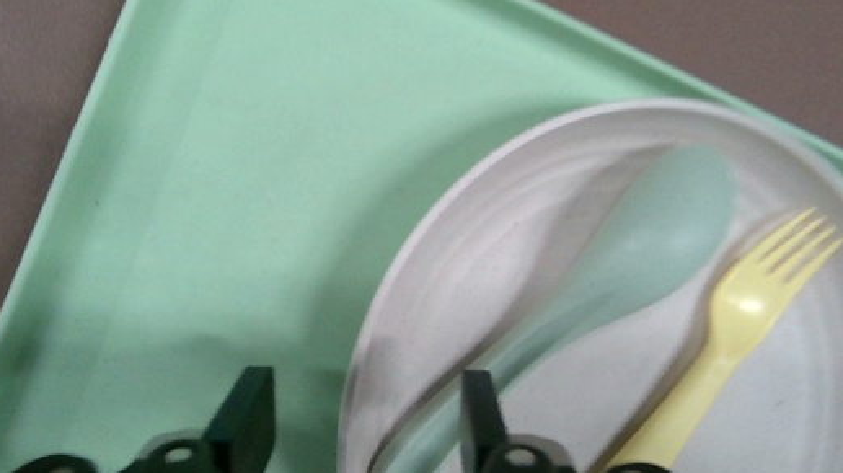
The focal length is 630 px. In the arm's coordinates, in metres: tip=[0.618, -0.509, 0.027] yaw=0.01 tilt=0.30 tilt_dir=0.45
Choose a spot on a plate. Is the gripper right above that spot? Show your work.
Plate: pixel (804, 449)
Spot straight below the gripper: (362, 421)
Offset right in the picture ~ 0.152 m
Offset up in the picture ~ -0.027 m
Picture right, in the arm's axes = (cos(yaw), sin(yaw)) = (cos(0.01), sin(0.01)) = (1.000, 0.010)
Picture up, in the arm's axes = (-sin(yaw), cos(yaw)) = (-0.010, 1.000)
Move = offset right * picture right + offset up * picture up = 0.152 * (1.000, 0.010) + (-0.027) * (-0.010, 1.000) = (0.152, -0.025) m
Goal = tip + move = (0.618, -0.509) + (0.152, -0.025) = (0.770, -0.534) m
Length of the move = sqrt(0.152**2 + (-0.025)**2) = 0.154 m
Lined up (within 0.02 m)? 0.154 >= 0.02, so no
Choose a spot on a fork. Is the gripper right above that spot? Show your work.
Fork: pixel (754, 291)
Spot straight below the gripper: (362, 421)
Offset right in the picture ~ 0.132 m
Offset up in the picture ~ 0.028 m
Picture right, in the arm's axes = (cos(yaw), sin(yaw)) = (cos(0.01), sin(0.01)) = (1.000, 0.010)
Picture up, in the arm's axes = (-sin(yaw), cos(yaw)) = (-0.010, 1.000)
Move = offset right * picture right + offset up * picture up = 0.132 * (1.000, 0.010) + 0.028 * (-0.010, 1.000) = (0.132, 0.029) m
Goal = tip + move = (0.618, -0.509) + (0.132, 0.029) = (0.750, -0.480) m
Length of the move = sqrt(0.132**2 + 0.029**2) = 0.135 m
Lined up (within 0.02 m)? 0.135 >= 0.02, so no
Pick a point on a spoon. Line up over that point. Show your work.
Spoon: pixel (667, 222)
Spot straight below the gripper: (362, 421)
Offset right in the picture ~ 0.090 m
Offset up in the picture ~ 0.051 m
Picture right, in the arm's axes = (cos(yaw), sin(yaw)) = (cos(0.01), sin(0.01)) = (1.000, 0.010)
Picture up, in the arm's axes = (-sin(yaw), cos(yaw)) = (-0.010, 1.000)
Move = offset right * picture right + offset up * picture up = 0.090 * (1.000, 0.010) + 0.051 * (-0.010, 1.000) = (0.089, 0.052) m
Goal = tip + move = (0.618, -0.509) + (0.089, 0.052) = (0.707, -0.457) m
Length of the move = sqrt(0.089**2 + 0.052**2) = 0.103 m
Already lined up (within 0.02 m)? 0.103 >= 0.02, so no
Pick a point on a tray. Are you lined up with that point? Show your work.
Tray: pixel (305, 74)
Spot straight below the gripper: (362, 421)
Offset right in the picture ~ -0.011 m
Offset up in the picture ~ 0.097 m
Picture right, in the arm's axes = (cos(yaw), sin(yaw)) = (cos(0.01), sin(0.01)) = (1.000, 0.010)
Picture up, in the arm's axes = (-sin(yaw), cos(yaw)) = (-0.010, 1.000)
Move = offset right * picture right + offset up * picture up = -0.011 * (1.000, 0.010) + 0.097 * (-0.010, 1.000) = (-0.012, 0.097) m
Goal = tip + move = (0.618, -0.509) + (-0.012, 0.097) = (0.606, -0.412) m
Length of the move = sqrt((-0.012)**2 + 0.097**2) = 0.098 m
Lined up (within 0.02 m)? 0.098 >= 0.02, so no
